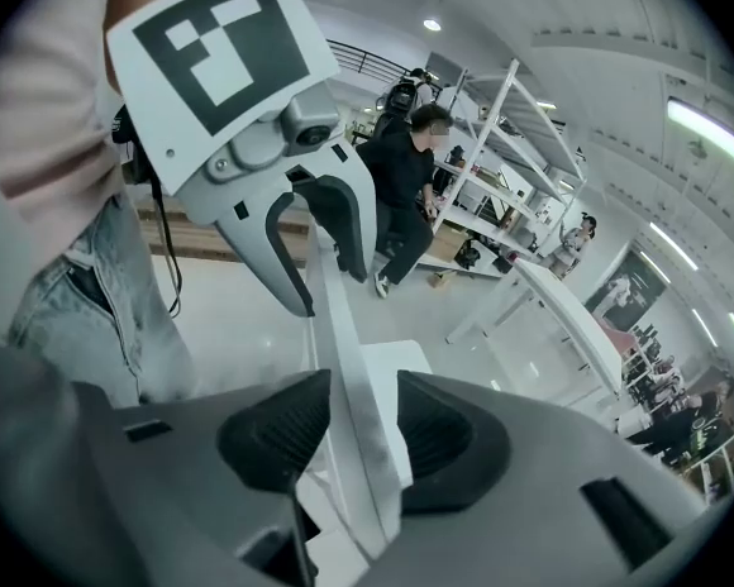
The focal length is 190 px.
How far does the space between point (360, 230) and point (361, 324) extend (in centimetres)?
114.0

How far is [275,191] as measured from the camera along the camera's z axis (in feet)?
0.349

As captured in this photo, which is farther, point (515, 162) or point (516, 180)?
point (516, 180)

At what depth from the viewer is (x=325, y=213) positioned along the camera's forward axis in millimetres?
148

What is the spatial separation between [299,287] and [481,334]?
72.98 inches

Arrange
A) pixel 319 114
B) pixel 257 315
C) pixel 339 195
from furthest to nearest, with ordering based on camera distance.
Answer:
pixel 257 315 → pixel 339 195 → pixel 319 114

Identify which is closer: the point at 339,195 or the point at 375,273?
the point at 339,195

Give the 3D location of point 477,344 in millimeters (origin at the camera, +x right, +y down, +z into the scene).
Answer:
(930, 443, 1476)

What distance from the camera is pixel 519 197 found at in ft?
5.326

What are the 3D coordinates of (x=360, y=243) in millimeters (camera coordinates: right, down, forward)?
(-5, -38, 140)

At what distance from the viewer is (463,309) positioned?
1.759 metres

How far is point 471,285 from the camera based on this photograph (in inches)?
84.61

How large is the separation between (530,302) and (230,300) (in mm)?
3706

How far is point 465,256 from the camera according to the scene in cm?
190.3

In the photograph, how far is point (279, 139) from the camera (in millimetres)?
89

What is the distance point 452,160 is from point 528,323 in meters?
2.158

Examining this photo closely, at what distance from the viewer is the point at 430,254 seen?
1.815 metres
